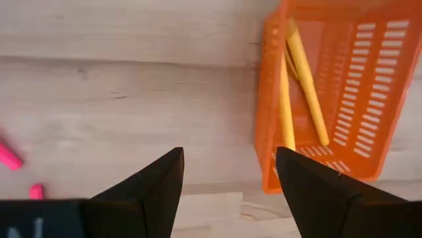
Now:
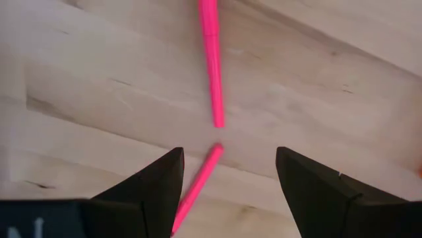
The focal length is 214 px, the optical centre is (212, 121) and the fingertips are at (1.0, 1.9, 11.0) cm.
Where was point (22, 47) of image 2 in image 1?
out of view
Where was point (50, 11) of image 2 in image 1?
out of view
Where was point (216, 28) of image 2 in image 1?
out of view
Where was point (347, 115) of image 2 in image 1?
[136, 118]
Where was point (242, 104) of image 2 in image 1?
[32, 141]
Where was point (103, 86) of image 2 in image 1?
out of view
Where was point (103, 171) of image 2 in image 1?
out of view
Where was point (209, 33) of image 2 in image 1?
out of view
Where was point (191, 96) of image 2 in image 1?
out of view
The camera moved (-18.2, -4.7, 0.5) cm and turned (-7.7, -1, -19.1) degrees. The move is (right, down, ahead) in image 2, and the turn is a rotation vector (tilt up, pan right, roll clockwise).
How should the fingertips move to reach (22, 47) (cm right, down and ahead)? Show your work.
Match in image 1: out of view, so can't triangulate
Depth by eye ≈ 16.5 cm
Right of the camera ≈ -14.8 cm
Down from the camera ≈ -5.8 cm
Offset = (right, down, depth) - fingertips = (-14.8, -5.8, 16.5) - (1.0, 1.9, 11.0) = (-15.8, -7.7, 5.5) cm
Between the fingers? no
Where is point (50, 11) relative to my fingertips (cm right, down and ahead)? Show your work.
Match in image 1: out of view, so can't triangulate
Depth by eye ≈ 15.3 cm
Right of the camera ≈ -11.8 cm
Down from the camera ≈ -7.9 cm
Offset = (right, down, depth) - fingertips = (-11.8, -7.9, 15.3) - (1.0, 1.9, 11.0) = (-12.8, -9.8, 4.3) cm
Between the fingers? no
